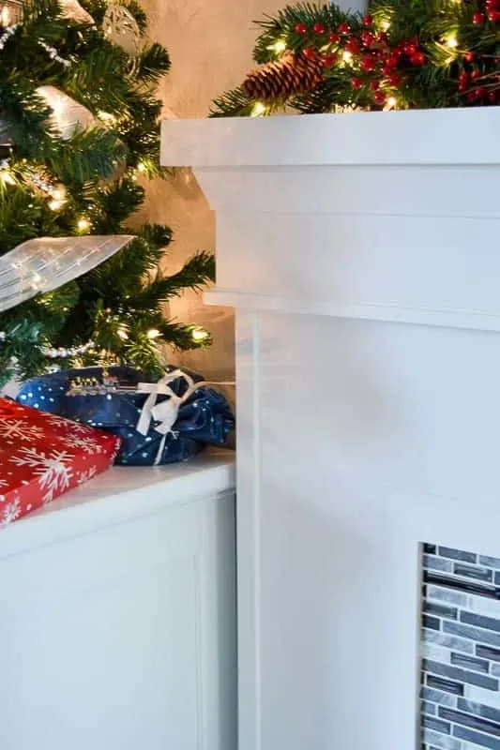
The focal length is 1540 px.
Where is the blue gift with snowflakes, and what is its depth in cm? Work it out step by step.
Location: (137, 410)
Opposite edges: (22, 387), (231, 428)
Size in pixels = √((231 - 22)² + (428 - 387)²) = 213 px
Real size ≈ 26.5 cm
Distance from the camera = focal length · real size / size in pixels = 1540 · 26.5 / 213 = 191.6 cm
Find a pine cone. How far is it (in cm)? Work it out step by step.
Location: (283, 78)
Opposite edges: (242, 89), (322, 67)
Size in pixels = √((322 - 242)² + (89 - 67)²) = 83 px
Real size ≈ 9.4 cm
Distance from the camera = focal length · real size / size in pixels = 1540 · 9.4 / 83 = 174.4 cm
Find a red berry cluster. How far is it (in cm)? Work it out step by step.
Location: (367, 54)
Opposite edges: (295, 30), (423, 64)
Size in pixels = √((423 - 295)² + (64 - 30)²) = 132 px
Real size ≈ 14.4 cm
Distance from the camera = focal length · real size / size in pixels = 1540 · 14.4 / 132 = 168.0 cm
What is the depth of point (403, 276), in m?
1.673
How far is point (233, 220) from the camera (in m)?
1.823
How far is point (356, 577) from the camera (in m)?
1.795
